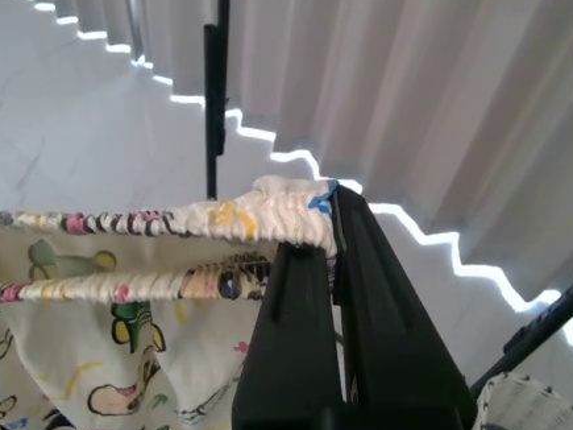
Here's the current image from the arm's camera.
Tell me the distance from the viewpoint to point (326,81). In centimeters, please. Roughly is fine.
155 cm
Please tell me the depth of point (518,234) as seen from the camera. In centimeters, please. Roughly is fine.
138 cm
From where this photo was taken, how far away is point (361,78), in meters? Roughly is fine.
1.38 m
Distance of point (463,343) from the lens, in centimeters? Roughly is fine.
123 cm
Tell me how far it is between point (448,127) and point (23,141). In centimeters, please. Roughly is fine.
148 cm
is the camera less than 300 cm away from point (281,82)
yes
